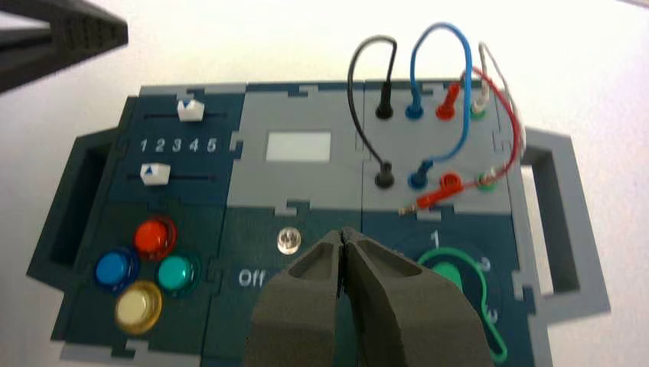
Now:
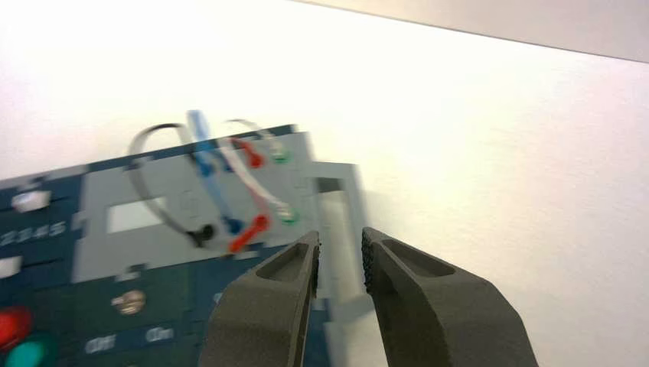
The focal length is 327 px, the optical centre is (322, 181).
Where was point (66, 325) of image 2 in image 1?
[215, 248]
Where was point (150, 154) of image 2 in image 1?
[318, 84]
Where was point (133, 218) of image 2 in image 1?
[296, 149]
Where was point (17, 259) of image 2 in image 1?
[169, 168]
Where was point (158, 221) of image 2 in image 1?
[325, 157]
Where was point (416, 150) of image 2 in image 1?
[600, 142]
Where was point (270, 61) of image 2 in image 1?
[428, 17]
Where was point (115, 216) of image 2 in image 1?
[276, 143]
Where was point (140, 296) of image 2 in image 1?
[297, 236]
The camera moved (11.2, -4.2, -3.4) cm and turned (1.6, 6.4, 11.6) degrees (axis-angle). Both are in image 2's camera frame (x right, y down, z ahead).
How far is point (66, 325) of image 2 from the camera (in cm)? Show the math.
In image 1: (215, 248)
Lens distortion: small
Without the rotation = (215, 248) rotated by (-1.6, -6.4, -11.6) degrees = (190, 286)
Disparity in x = 190 - 66 = 124 px
Pixels from centre = 190 - 322 = -132 px
Depth = (focal length * move right - pixels from centre * move ahead) / disparity = (327 * 11.2 - (-132) * (-3.4)) / 124 = (3662.4 - 448.8) / 124 = 3213.6 / 124 = 25.9 cm
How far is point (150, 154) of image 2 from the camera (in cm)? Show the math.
In image 1: (318, 84)
Lens distortion: small
Without the rotation = (318, 84) rotated by (-1.6, -6.4, -11.6) degrees = (263, 99)
Disparity in x = 263 - 150 = 113 px
Pixels from centre = 263 - 322 = -59 px
Depth = (focal length * move right - pixels from centre * move ahead) / disparity = (327 * 11.2 - (-59) * (-3.4)) / 113 = (3662.4 - 200.6) / 113 = 3461.8 / 113 = 30.6 cm
